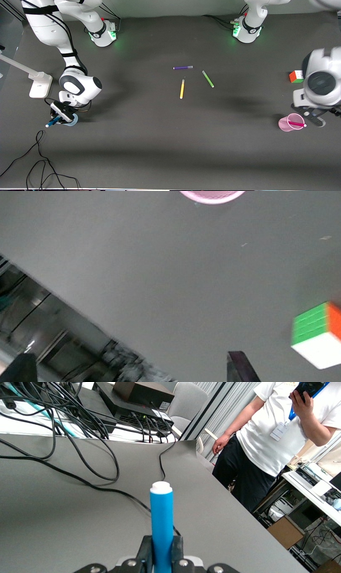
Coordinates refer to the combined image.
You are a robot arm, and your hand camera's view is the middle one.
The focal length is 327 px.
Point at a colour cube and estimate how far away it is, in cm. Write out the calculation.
Position in the image: (327, 335)
Endpoints: (315, 306), (334, 366)
Span in pixels = √((334 − 315)² + (366 − 306)²) = 63 px
Actual span ≈ 8.5 cm
Distance from the camera = focal length × actual span ÷ span in pixels = 327 × 8.5 ÷ 63 = 44.1 cm
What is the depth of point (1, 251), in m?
0.71
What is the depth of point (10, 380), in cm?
12.5
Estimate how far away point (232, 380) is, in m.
0.14
